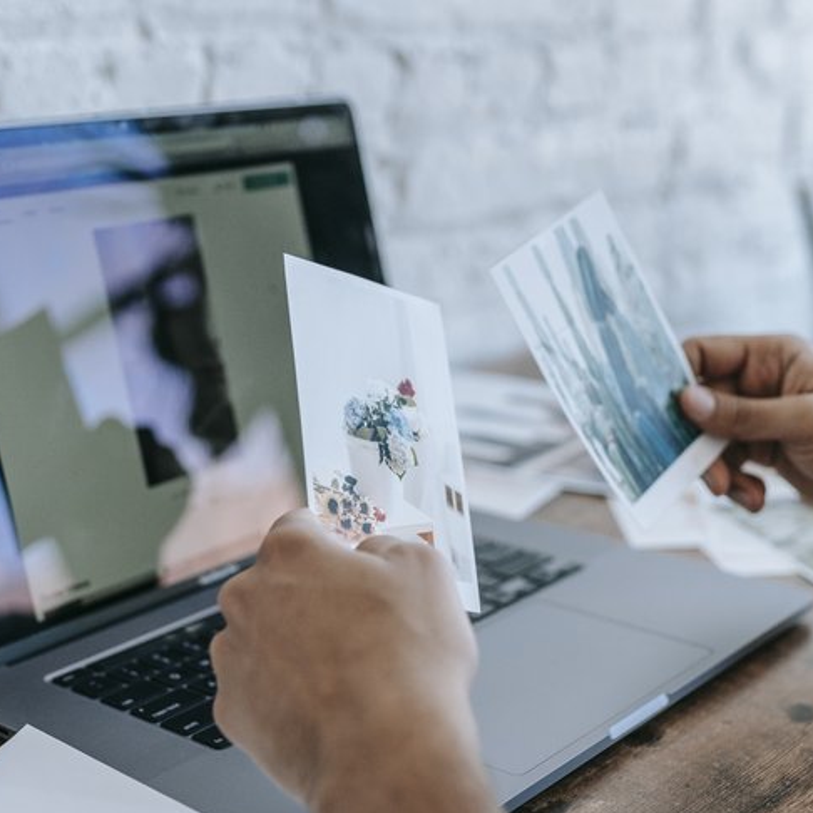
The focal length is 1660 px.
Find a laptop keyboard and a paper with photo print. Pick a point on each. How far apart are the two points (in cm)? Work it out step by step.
Laptop keyboard: pixel (188, 674), depth ≈ 68.3 cm
Paper with photo print: pixel (380, 417), depth ≈ 61.6 cm
Gap across the image ≈ 13.1 cm
Depth gap = 68.3 - 61.6 = 6.7 cm
Total distance = √(gap across the image² + depth gap²) = √(13.1² + 6.7²) = 14.7 cm
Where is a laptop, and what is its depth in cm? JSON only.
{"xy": [174, 444], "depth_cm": 75.8}
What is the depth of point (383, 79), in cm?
115.0
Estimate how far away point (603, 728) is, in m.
0.64
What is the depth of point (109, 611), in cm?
73.1
